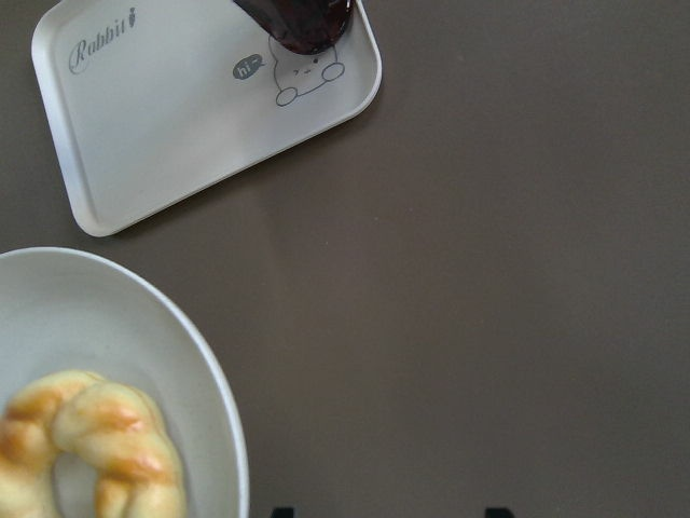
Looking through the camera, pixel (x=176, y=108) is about 16.6 inches away.
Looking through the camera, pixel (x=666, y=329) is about 11.6 inches away.
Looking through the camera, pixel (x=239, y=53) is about 15.6 inches away.
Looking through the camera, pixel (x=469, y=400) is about 13.3 inches away.
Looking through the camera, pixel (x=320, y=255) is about 14.8 inches away.
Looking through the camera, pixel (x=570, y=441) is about 12.4 inches away.
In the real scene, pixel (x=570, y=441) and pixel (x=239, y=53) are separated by 14.5 inches, point to point.
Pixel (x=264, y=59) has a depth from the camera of 15.3 inches.
